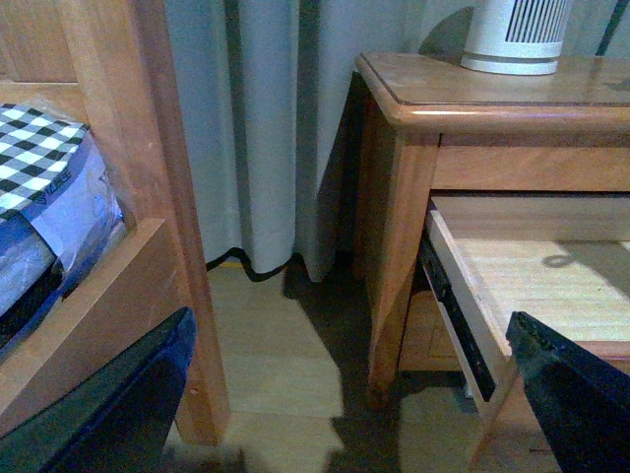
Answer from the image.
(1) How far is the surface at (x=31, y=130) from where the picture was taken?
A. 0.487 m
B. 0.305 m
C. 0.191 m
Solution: B.
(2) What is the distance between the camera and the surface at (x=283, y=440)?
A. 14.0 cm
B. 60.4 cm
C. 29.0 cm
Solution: B.
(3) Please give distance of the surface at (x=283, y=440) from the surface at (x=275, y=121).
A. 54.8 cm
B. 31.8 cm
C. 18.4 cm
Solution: A.
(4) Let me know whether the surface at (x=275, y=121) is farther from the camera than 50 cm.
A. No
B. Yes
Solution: B.
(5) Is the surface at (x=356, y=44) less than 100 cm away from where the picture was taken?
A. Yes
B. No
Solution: A.
